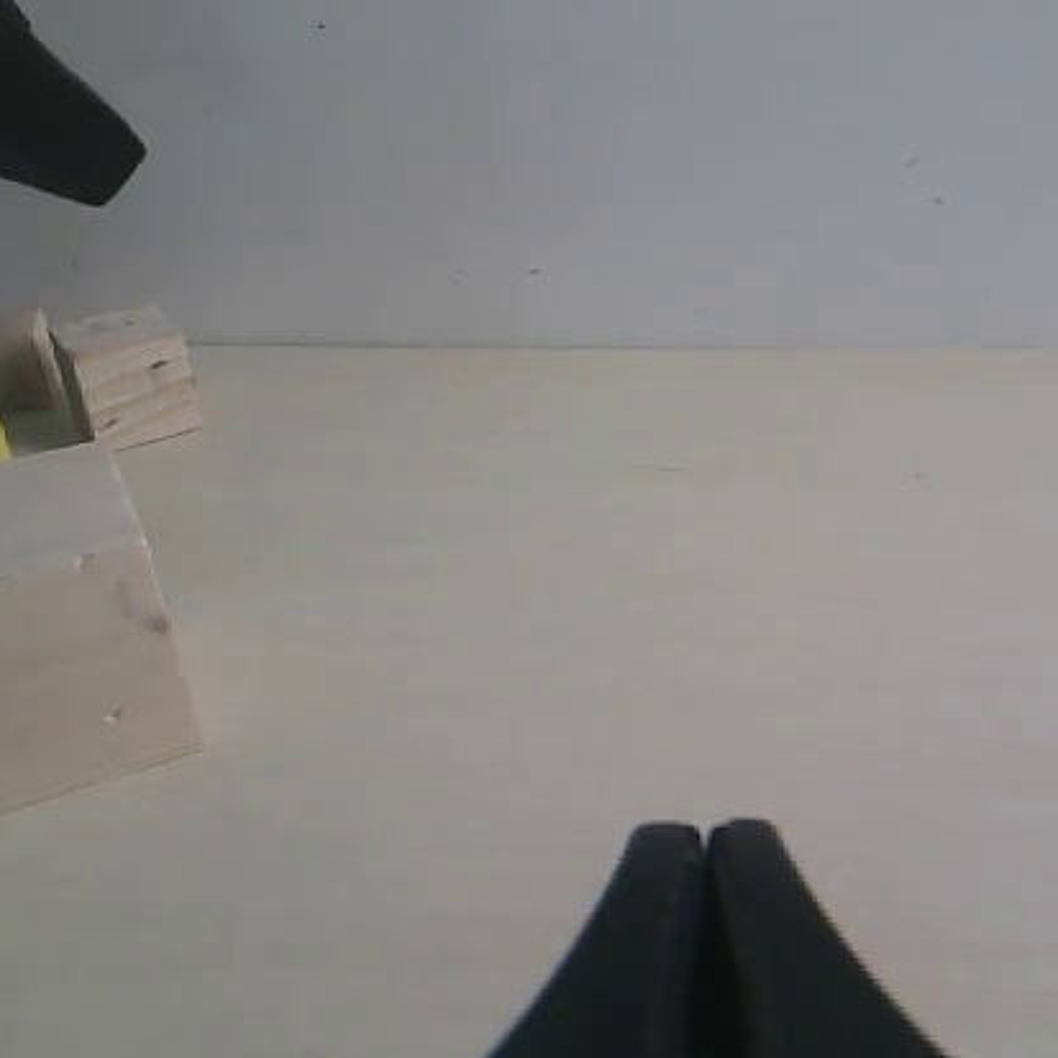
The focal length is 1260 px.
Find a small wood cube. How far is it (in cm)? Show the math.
Position in the image: (121, 359)
Edges: (111, 312), (143, 441)
Apparent size = sqrt((143 - 111)^2 + (441 - 312)^2) = 133 px
Actual size: about 6.4 cm
Distance from the camera = focal length * actual size / apparent size = 1260 * 6.4 / 133 = 60.6 cm
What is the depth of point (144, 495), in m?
0.556
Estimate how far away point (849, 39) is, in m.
0.599
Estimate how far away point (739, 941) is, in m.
0.093
